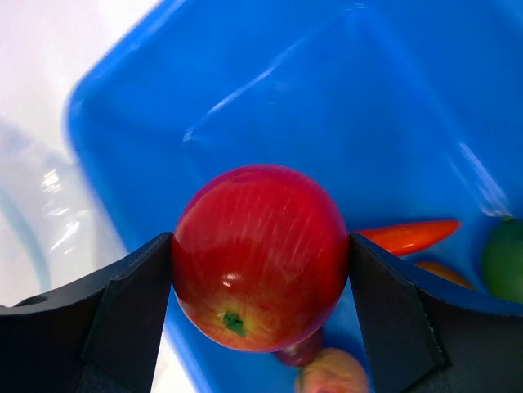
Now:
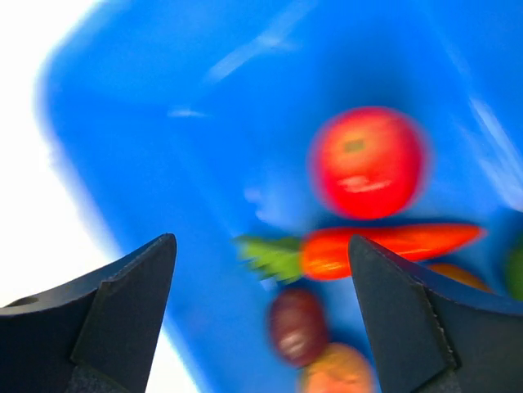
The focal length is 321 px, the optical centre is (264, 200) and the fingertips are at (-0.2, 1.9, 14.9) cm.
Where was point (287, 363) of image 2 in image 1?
[284, 365]
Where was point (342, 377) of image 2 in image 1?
[338, 374]
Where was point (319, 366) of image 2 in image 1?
[315, 365]
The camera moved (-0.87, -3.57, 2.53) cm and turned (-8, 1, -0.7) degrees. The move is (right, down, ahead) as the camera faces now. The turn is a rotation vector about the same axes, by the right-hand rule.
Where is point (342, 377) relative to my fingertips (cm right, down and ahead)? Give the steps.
Match in image 1: (338, 374)
Lens distortion: small
Corrected for the turn = (338, 374) rotated by (8, -1, 0.7) degrees = (326, 320)
Disparity in y = 320 - 377 = -57 px
Pixels from centre = 320 - 200 = 120 px
Depth = (focal length * move down - pixels from centre * move ahead) / disparity = (321 * (-3.57) - 120 * 2.53) / (-57) = (-1145.97 - 303.6) / (-57) = -1449.57 / (-57) = 25.4 cm
Right of the camera ≈ 6.2 cm
Down from the camera ≈ 14.2 cm
Offset = (right, down, depth) - fingertips = (6.2, 14.2, 25.4) - (-0.2, 1.9, 14.9) = (6.4, 12.3, 10.5) cm
Between the fingers? no
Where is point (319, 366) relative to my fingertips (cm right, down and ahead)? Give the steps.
Match in image 1: (315, 365)
Lens distortion: small
Corrected for the turn = (315, 365) rotated by (8, -1, 0.7) degrees = (305, 312)
Disparity in y = 312 - 366 = -54 px
Pixels from centre = 312 - 200 = 112 px
Depth = (focal length * move down - pixels from centre * move ahead) / disparity = (321 * (-3.57) - 112 * 2.53) / (-54) = (-1145.97 - 283.36) / (-54) = -1429.33 / (-54) = 26.5 cm
Right of the camera = (x - centre x) * depth / focal length = (319 - 264) * 26.5 / 321 = 4.5 cm
Down from the camera = (y - centre y) * depth / focal length = (366 - 200) * 26.5 / 321 = 13.7 cm
Offset = (right, down, depth) - fingertips = (4.5, 13.7, 26.5) - (-0.2, 1.9, 14.9) = (4.7, 11.8, 11.6) cm
Between the fingers? no
